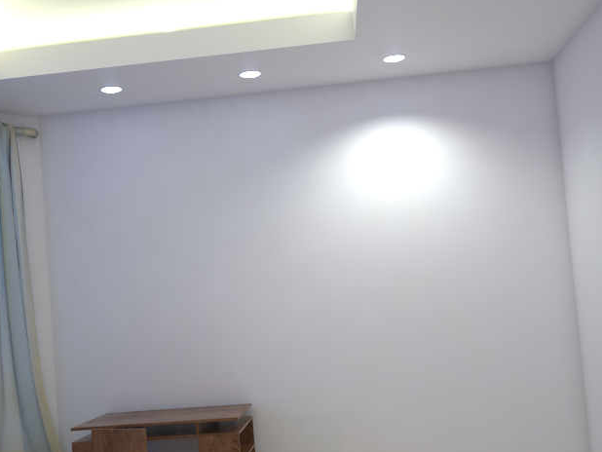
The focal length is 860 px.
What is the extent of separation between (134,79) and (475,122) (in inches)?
80.5

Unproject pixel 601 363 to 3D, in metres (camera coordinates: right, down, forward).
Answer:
(1.62, 0.75, 4.77)

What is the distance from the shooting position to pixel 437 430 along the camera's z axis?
16.9ft

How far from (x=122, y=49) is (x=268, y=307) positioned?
1.75 meters

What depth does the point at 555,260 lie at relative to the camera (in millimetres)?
5215

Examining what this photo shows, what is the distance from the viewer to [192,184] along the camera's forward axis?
211 inches

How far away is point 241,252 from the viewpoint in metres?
5.30

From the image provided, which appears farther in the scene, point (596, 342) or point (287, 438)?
point (287, 438)

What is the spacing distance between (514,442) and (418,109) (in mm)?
2066

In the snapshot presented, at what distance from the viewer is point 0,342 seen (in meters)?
4.96

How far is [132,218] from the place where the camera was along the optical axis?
17.5 feet

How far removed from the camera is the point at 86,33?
4.72 metres

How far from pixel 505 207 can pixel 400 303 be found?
2.75 feet

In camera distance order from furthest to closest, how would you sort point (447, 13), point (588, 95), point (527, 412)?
1. point (527, 412)
2. point (588, 95)
3. point (447, 13)

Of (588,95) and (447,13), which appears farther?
(588,95)

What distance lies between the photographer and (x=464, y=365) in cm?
517

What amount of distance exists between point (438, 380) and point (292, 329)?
92 centimetres

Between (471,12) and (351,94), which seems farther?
(351,94)

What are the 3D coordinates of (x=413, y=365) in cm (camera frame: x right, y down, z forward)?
(67, 84, 518)

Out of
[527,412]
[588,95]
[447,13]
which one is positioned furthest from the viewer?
[527,412]

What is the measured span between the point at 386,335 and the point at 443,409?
0.55 metres

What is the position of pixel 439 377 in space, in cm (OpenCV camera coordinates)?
(83, 90, 517)

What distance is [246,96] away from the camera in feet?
17.7
